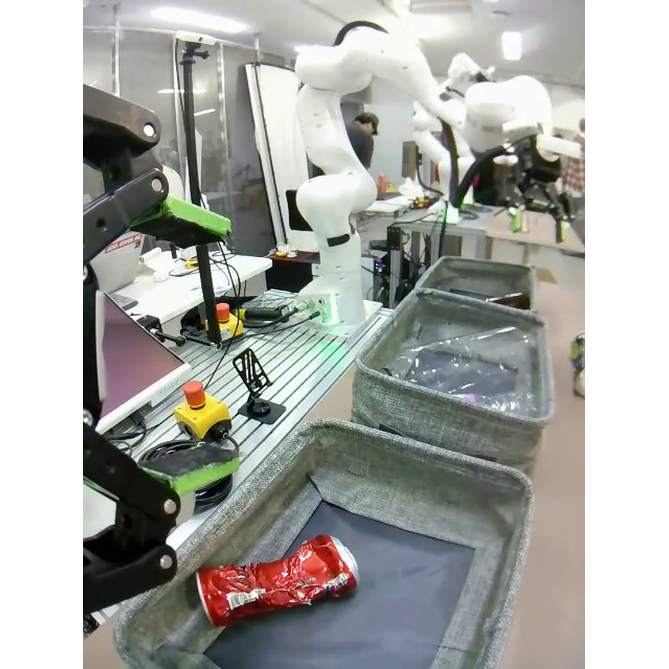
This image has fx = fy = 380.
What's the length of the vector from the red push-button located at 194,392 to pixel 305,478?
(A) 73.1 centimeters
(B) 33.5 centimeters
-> B
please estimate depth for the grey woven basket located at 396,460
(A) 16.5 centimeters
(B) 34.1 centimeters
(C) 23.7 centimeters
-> B
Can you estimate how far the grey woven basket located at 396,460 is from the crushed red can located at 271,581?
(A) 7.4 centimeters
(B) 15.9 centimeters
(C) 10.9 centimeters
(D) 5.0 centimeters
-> B
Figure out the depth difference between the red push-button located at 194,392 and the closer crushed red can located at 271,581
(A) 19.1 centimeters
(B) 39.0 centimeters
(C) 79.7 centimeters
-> B
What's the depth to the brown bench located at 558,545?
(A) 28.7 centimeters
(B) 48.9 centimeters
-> A
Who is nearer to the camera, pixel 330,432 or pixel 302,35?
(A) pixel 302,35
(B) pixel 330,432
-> B
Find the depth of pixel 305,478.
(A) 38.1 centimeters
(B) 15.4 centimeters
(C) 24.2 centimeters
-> A
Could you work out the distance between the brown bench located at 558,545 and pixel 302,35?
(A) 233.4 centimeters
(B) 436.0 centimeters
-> B
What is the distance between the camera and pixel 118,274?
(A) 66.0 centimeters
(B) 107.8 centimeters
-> B
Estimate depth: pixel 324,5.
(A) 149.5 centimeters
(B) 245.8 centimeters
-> B
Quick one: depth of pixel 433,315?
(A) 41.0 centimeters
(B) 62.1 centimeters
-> B
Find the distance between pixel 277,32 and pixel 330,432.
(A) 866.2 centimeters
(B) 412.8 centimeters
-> B
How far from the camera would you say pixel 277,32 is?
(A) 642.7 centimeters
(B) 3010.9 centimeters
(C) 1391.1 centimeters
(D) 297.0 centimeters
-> D
